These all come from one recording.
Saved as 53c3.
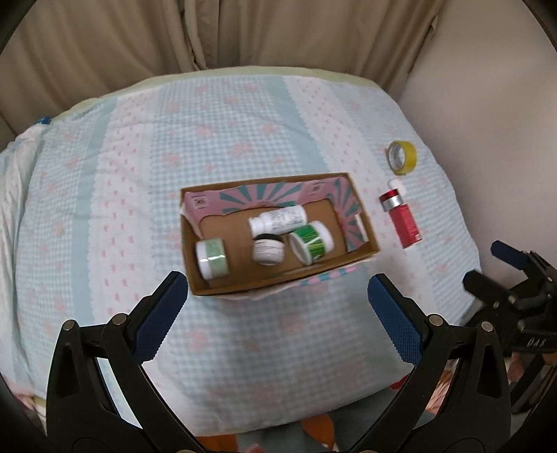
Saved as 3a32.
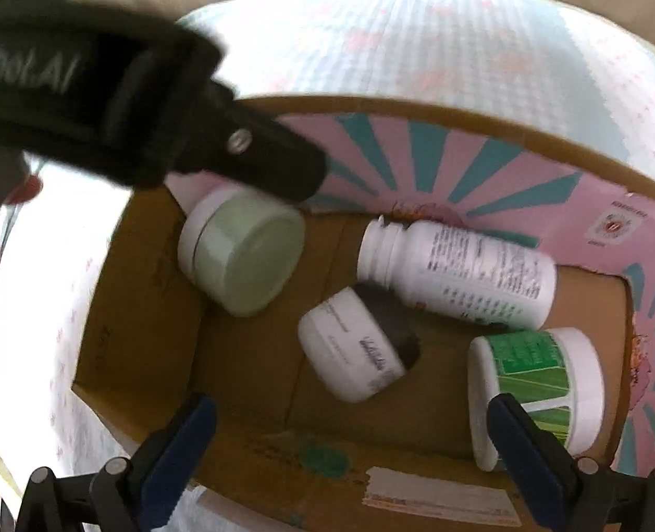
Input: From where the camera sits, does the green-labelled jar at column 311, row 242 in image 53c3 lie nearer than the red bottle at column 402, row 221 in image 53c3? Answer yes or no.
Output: yes
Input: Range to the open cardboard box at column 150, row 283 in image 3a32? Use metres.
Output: ~0.16 m
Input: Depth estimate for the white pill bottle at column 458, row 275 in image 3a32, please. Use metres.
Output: ~0.14 m
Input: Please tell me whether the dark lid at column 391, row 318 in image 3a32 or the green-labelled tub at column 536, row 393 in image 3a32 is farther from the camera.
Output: the dark lid
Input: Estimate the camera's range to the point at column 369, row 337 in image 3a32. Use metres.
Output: ~0.14 m
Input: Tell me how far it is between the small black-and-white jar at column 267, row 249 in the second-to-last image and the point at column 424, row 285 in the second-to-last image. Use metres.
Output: ~0.40 m
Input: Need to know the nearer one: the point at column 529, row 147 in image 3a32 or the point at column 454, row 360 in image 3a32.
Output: the point at column 529, row 147 in image 3a32
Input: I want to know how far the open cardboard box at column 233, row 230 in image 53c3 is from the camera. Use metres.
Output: ~0.41 m
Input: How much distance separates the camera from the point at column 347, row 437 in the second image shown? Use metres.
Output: ~0.17 m
